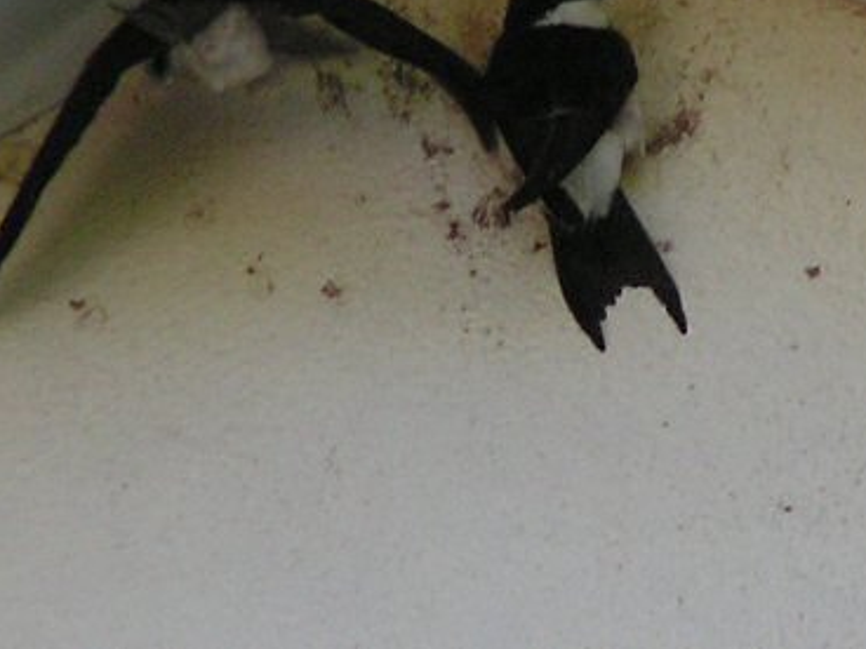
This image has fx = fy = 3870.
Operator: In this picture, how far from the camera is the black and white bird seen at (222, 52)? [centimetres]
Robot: ~132.7 centimetres
